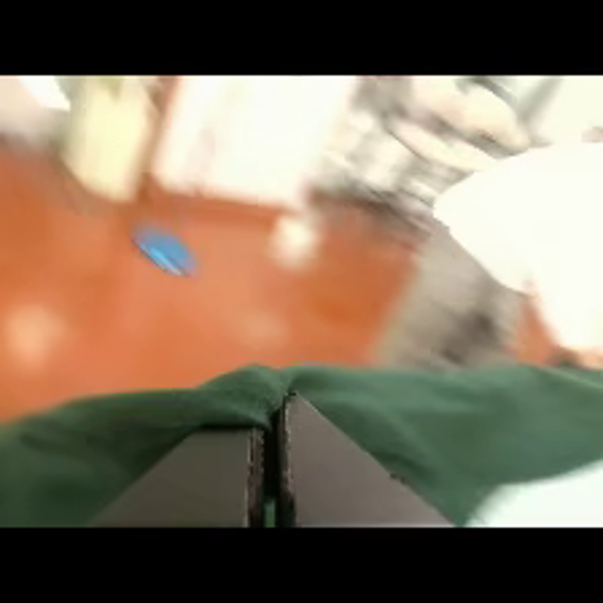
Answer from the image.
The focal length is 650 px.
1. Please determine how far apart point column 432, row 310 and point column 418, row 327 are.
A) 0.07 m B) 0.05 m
A) 0.07 m
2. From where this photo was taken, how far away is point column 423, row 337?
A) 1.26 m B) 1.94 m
B) 1.94 m
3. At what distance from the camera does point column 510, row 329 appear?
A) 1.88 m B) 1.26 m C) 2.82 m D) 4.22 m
A) 1.88 m
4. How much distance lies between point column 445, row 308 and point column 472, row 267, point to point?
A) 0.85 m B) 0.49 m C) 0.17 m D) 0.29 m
C) 0.17 m
